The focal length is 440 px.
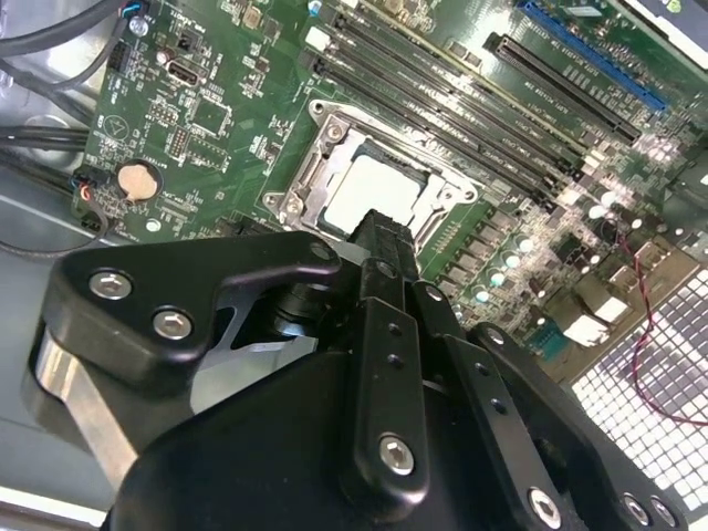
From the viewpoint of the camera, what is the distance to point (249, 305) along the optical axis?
9.8 centimetres

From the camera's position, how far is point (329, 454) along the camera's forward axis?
2.67 inches

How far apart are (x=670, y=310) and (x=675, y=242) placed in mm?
40

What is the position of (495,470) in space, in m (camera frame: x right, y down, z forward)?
(0.023, 0.034, 0.070)

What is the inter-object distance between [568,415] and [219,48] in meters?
0.206

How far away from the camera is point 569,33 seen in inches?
7.70

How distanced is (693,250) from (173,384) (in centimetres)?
27.3

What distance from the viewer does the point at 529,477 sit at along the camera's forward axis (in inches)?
2.76

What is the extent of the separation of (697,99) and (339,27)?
0.150 meters

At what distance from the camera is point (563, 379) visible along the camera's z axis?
0.281 m

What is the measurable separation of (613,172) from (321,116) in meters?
0.164

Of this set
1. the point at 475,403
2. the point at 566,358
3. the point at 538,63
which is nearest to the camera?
the point at 475,403

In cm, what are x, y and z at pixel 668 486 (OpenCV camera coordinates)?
(14.8, 10.5, 20.2)

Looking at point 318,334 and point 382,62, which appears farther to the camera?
point 382,62

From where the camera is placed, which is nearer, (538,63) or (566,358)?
(538,63)

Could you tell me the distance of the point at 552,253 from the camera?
0.268m

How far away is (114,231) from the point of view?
25.4 centimetres

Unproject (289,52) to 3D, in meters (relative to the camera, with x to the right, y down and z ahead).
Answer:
(-0.030, -0.100, 0.207)

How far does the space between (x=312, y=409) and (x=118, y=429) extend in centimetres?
3.0

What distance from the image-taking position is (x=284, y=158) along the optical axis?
0.767 feet

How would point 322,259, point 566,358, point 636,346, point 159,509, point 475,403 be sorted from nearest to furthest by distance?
point 159,509, point 475,403, point 322,259, point 636,346, point 566,358

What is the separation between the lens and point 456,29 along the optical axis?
0.203 meters
